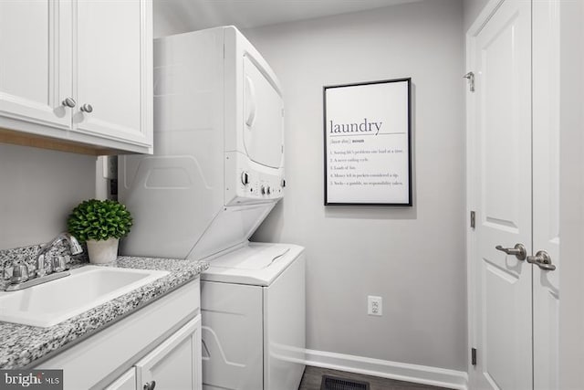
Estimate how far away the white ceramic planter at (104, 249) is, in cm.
129.5
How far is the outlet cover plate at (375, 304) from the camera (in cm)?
200.8
